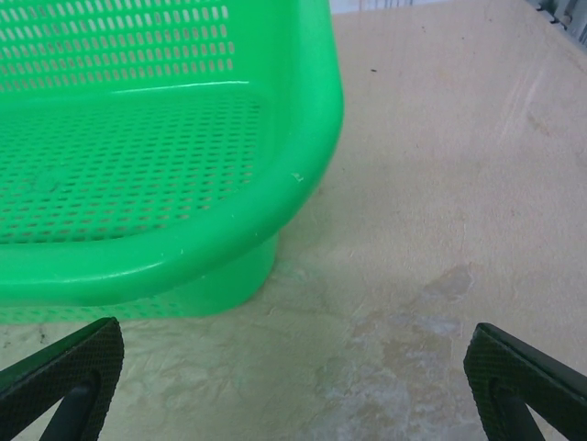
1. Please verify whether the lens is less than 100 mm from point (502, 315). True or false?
false
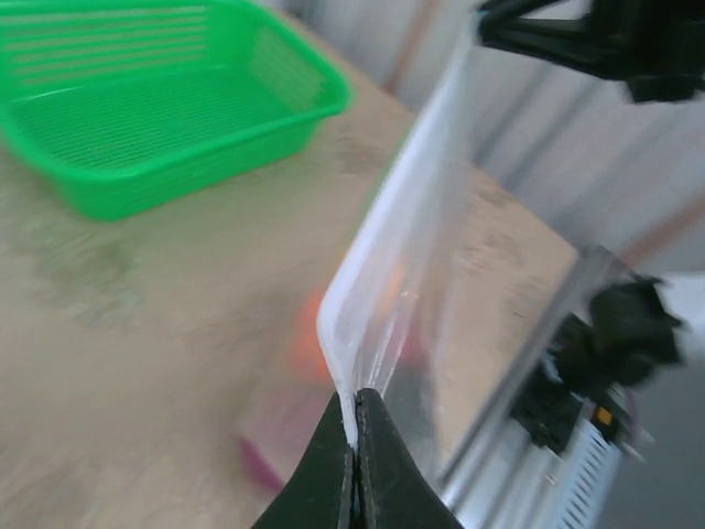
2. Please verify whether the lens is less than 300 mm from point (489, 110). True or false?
false
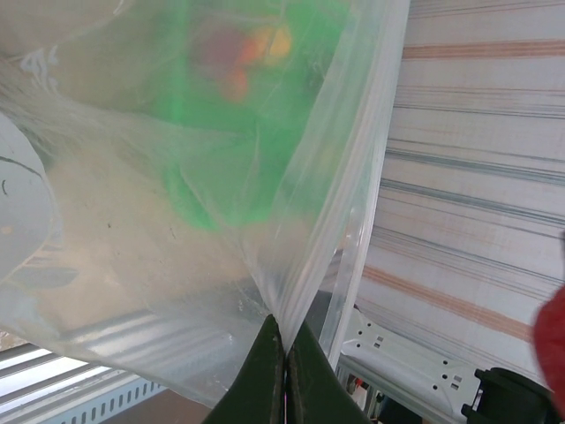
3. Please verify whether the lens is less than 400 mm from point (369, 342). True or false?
false
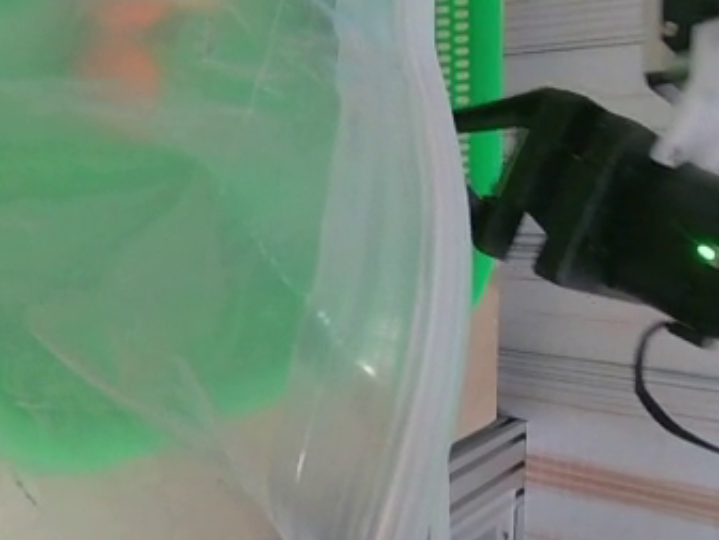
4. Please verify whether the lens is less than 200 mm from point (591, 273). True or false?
false
